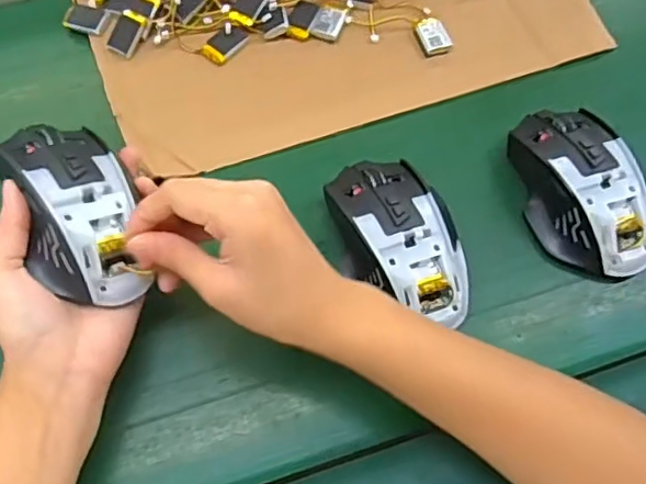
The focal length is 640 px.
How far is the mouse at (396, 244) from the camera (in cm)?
38.8
